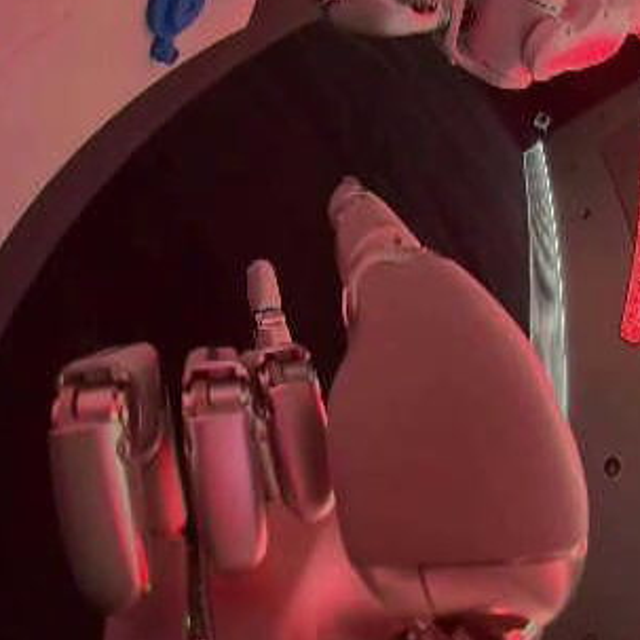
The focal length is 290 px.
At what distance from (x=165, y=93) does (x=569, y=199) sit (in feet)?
7.516

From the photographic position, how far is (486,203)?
1.304 meters

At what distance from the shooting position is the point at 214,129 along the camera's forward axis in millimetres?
374

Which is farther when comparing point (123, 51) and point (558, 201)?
point (558, 201)

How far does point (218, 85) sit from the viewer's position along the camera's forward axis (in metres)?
0.373

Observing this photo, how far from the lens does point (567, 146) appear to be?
1.604 meters

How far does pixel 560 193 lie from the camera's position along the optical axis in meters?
1.526

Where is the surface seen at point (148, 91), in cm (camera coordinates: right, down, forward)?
(-19.0, -19.8, 24.5)

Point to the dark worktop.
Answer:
(163, 218)

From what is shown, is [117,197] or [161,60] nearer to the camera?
[161,60]

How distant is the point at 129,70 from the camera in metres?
0.181

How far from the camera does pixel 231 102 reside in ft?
1.290

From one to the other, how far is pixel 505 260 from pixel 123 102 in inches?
63.71

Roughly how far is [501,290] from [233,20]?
138.5 cm

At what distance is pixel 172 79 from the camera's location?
0.269 metres

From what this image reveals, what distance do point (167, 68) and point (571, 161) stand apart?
2.567m

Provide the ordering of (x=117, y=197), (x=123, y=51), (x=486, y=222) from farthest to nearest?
(x=486, y=222) > (x=117, y=197) > (x=123, y=51)

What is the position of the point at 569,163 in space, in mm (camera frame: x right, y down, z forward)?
(1892, -975, 1539)
